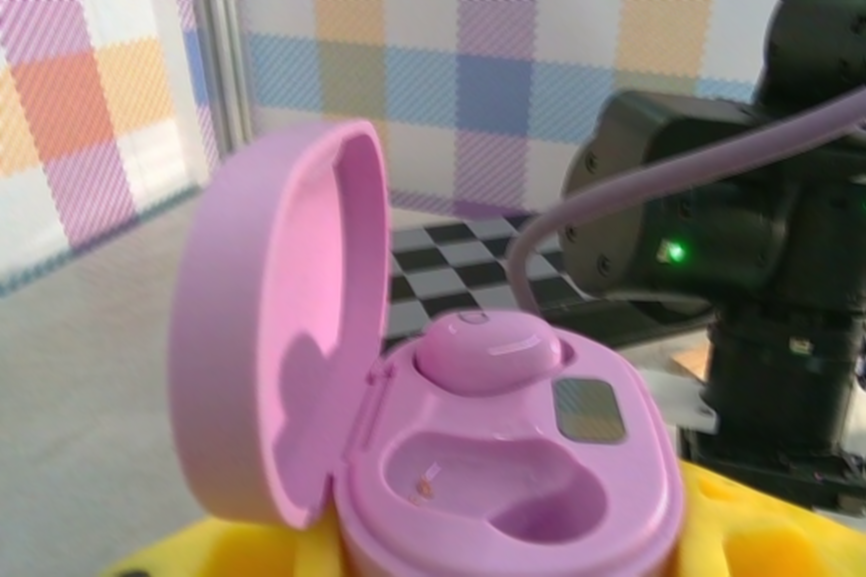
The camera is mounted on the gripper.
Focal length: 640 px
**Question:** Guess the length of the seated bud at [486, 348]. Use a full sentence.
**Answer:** The estimated length of the seated bud at [486, 348] is 2.1 cm.

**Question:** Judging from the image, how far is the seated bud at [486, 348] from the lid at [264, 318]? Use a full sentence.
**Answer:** From the seated bud at [486, 348] to the lid at [264, 318] it is 3.6 cm.

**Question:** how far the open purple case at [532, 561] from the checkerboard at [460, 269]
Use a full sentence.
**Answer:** The distance separating the open purple case at [532, 561] and the checkerboard at [460, 269] is roughly 45.6 cm.

